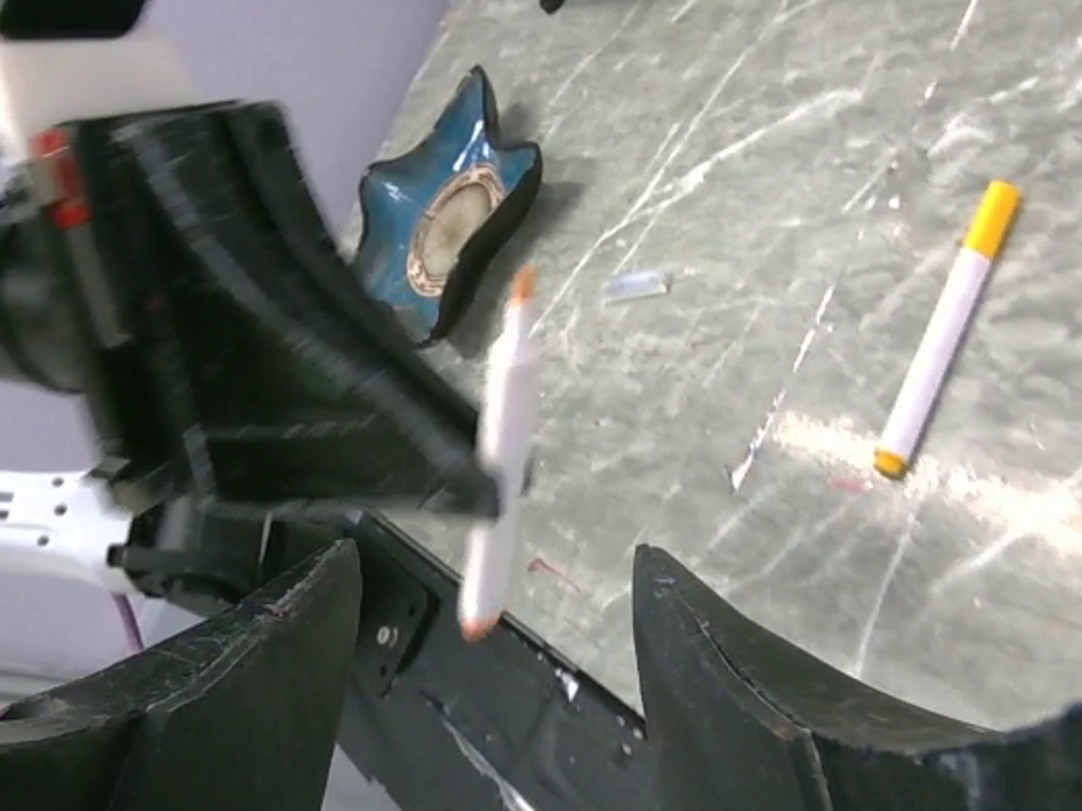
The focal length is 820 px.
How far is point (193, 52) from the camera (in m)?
0.659
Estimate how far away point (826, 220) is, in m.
0.380
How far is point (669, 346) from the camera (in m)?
0.424
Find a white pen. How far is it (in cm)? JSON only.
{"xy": [507, 425], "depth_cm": 20.0}
